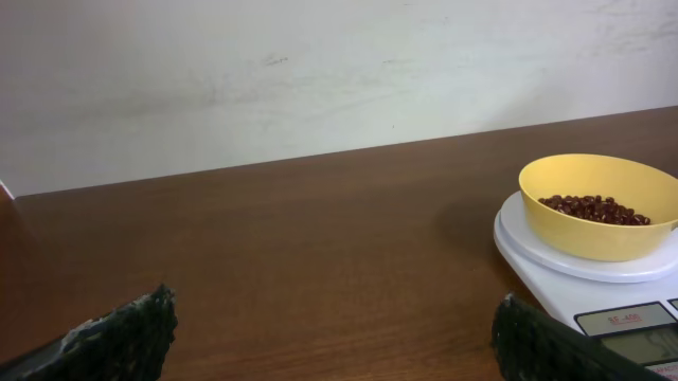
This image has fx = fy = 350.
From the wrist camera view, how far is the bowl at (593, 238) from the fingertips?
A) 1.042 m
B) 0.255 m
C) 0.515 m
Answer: B
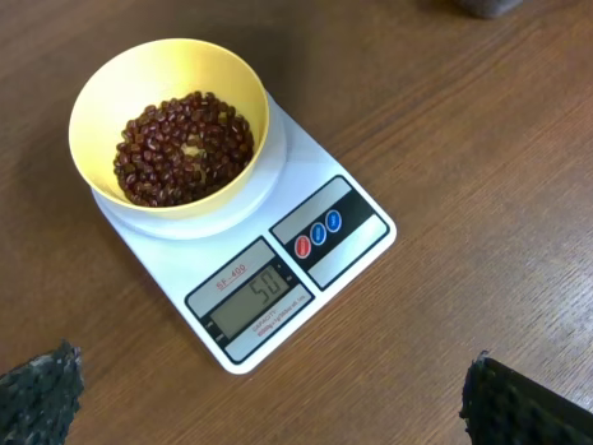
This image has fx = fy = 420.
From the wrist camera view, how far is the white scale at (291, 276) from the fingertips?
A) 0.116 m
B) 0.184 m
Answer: B
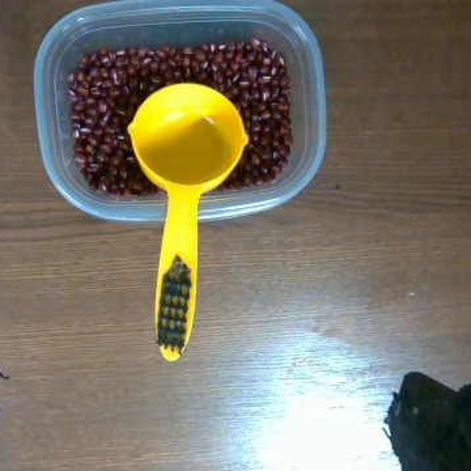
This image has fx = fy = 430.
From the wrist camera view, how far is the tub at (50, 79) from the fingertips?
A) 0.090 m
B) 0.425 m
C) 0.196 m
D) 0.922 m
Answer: C
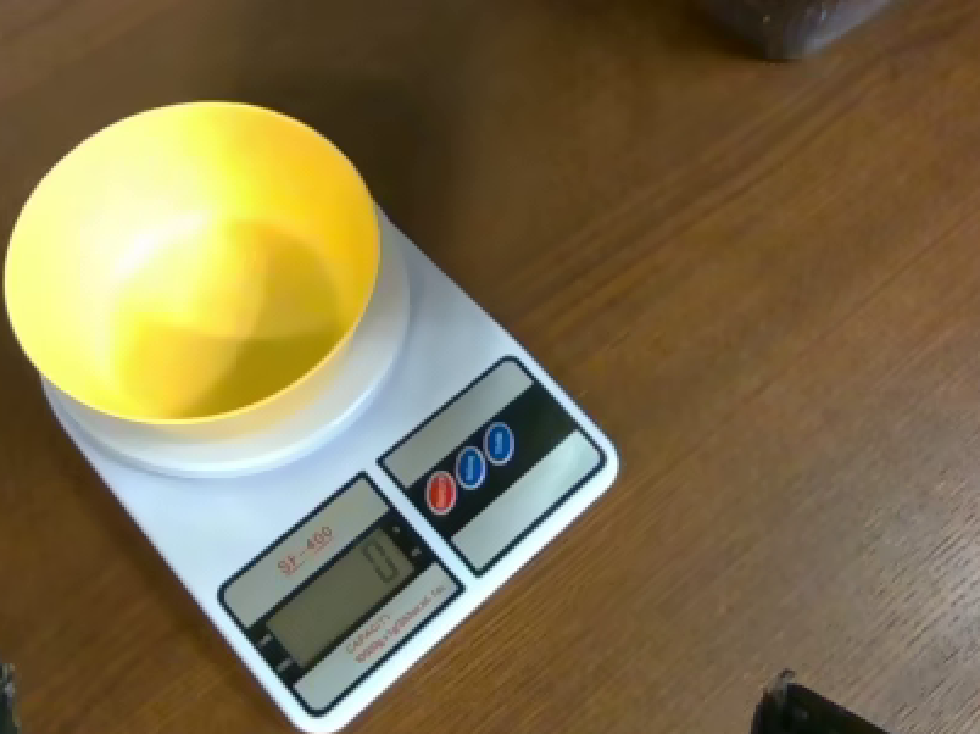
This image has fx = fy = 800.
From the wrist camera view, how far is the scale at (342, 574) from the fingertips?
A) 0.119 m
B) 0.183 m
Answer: B
